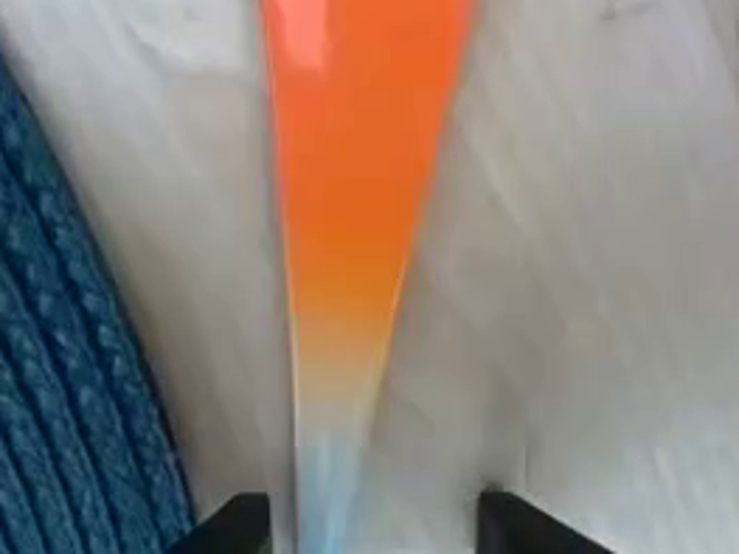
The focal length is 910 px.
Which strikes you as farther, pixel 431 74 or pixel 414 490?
pixel 414 490

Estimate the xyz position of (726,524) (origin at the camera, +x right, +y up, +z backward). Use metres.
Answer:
(0.045, -0.032, -0.119)

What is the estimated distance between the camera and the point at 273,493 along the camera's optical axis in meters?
0.113

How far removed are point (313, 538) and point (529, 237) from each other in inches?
1.79

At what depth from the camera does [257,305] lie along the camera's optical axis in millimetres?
107

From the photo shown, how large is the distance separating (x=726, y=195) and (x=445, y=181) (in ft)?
0.099

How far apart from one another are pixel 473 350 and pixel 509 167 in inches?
0.85

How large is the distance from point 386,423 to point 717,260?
0.041 meters

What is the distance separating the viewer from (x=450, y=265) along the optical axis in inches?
4.15

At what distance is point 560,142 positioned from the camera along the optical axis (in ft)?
0.333

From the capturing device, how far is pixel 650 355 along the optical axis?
0.110m

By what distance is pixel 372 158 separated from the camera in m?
0.097

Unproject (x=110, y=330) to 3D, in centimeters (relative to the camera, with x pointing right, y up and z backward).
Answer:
(-3.0, -0.6, -10.3)

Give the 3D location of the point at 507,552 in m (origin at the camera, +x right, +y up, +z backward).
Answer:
(0.013, -0.027, -0.089)

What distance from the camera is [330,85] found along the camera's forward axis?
0.308 ft

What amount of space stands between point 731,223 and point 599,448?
3.0 centimetres

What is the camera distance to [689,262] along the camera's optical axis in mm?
107

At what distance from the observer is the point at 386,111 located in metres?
0.095

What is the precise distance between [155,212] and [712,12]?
2.38 inches
